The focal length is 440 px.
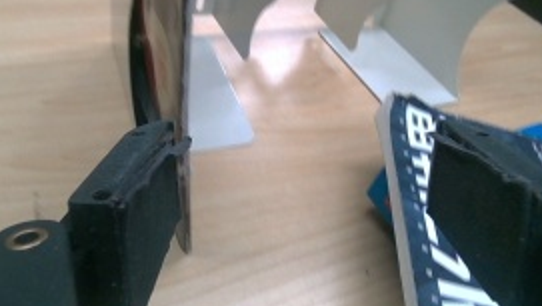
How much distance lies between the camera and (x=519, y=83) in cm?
47.4

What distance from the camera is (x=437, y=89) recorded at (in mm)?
424

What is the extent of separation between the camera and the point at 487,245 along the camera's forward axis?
80 mm

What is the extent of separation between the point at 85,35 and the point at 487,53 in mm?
439

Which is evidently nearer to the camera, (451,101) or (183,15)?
(183,15)

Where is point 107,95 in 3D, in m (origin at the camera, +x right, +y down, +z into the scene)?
(-0.123, -0.044, 0.320)

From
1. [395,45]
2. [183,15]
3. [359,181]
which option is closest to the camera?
[183,15]

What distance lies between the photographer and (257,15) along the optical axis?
320 mm

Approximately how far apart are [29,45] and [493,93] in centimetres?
43.7

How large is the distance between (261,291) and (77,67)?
0.22m

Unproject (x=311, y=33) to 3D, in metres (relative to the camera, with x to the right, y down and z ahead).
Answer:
(0.042, -0.126, 0.449)

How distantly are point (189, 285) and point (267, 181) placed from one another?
0.297ft

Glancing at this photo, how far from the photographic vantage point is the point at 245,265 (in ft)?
0.83

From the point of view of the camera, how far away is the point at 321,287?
255mm

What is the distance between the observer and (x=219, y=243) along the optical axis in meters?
0.26

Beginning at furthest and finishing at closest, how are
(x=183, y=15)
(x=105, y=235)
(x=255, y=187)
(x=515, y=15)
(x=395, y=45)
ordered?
(x=515, y=15)
(x=395, y=45)
(x=255, y=187)
(x=183, y=15)
(x=105, y=235)

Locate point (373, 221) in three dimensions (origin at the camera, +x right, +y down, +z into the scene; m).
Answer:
(0.068, 0.045, 0.297)

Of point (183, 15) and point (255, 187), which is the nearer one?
point (183, 15)

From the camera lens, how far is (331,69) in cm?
41.1

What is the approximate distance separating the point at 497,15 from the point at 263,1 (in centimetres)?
43.7

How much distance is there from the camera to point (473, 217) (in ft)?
0.28

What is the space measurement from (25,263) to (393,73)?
40.8 cm
